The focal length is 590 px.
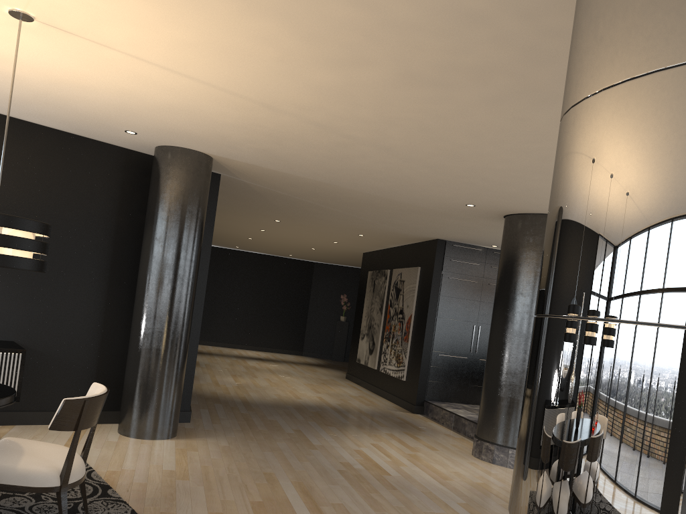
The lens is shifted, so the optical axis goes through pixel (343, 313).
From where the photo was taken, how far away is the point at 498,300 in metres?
6.58

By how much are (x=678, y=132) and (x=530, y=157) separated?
3203mm

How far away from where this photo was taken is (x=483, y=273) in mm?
9352

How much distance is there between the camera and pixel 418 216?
7.45 metres

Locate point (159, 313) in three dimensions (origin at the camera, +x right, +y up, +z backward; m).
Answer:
(-1.70, 0.00, -5.48)

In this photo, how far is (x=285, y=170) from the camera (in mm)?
5859

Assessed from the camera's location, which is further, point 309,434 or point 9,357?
point 309,434

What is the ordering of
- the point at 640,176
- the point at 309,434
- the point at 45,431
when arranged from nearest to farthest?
the point at 640,176 → the point at 45,431 → the point at 309,434

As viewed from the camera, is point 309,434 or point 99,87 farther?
point 309,434

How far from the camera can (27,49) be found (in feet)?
11.6

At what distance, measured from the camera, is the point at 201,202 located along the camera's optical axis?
5.64 metres

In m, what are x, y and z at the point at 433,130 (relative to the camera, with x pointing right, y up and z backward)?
(0.62, 1.26, -4.05)

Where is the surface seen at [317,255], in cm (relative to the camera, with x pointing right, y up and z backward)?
(-65, 146, -1482)

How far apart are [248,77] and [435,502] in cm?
343

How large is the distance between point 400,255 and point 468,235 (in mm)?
2292

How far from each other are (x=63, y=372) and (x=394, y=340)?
19.1 ft

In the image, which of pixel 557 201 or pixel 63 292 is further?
pixel 63 292

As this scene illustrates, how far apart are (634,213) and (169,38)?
8.75ft

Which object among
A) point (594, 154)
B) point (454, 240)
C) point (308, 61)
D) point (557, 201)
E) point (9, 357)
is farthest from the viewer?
point (454, 240)

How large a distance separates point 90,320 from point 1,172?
285 centimetres

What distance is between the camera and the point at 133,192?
589 centimetres

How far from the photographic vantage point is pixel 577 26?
1.71m

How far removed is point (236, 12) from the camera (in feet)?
9.01
